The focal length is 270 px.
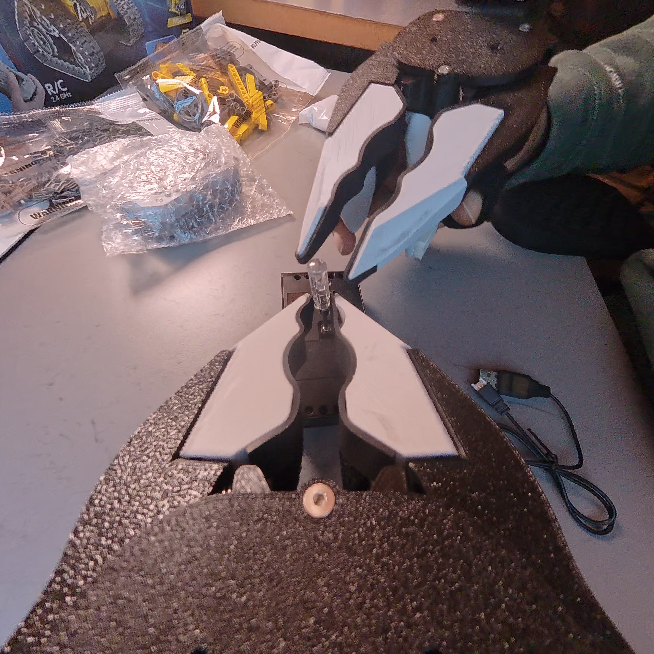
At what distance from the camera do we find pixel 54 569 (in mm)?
126

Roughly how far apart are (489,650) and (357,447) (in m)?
0.04

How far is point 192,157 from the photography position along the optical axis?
229mm

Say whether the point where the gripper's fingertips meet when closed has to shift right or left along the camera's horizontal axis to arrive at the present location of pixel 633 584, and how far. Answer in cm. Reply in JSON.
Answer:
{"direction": "right", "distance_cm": 15.9}

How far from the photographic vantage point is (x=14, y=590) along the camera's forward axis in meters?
0.12

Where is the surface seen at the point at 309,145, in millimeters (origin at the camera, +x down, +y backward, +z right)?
(-222, -335, -22)

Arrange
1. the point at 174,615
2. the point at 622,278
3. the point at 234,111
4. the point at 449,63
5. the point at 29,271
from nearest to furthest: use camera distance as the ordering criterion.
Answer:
the point at 174,615, the point at 449,63, the point at 29,271, the point at 622,278, the point at 234,111

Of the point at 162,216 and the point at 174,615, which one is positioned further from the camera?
the point at 162,216

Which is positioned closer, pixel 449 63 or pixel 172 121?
pixel 449 63

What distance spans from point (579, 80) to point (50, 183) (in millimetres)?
420

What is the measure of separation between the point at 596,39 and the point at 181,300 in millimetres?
1211

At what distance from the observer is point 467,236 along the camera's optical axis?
10.81 inches

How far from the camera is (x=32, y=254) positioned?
8.44 inches

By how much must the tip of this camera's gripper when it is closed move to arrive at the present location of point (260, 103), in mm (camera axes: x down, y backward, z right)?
(-259, -182, -81)

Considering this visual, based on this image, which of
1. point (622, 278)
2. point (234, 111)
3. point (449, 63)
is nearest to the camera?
point (449, 63)

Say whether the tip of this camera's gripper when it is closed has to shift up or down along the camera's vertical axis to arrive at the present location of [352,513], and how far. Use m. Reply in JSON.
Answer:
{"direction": "down", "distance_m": 0.049}

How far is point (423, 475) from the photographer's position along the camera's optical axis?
0.198ft

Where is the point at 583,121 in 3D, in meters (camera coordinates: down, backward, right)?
(-0.149, -0.199, 0.186)

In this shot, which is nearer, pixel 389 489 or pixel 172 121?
pixel 389 489

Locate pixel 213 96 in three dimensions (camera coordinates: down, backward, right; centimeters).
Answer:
(-26.3, -31.3, -13.0)

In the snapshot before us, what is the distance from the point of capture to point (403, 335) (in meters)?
0.21

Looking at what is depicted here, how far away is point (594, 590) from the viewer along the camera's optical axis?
0.458 feet

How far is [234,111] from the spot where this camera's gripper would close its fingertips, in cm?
31.3

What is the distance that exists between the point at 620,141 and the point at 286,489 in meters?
0.36

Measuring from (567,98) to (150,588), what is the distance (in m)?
0.32

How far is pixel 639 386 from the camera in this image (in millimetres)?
203

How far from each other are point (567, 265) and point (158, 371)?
36.4 cm
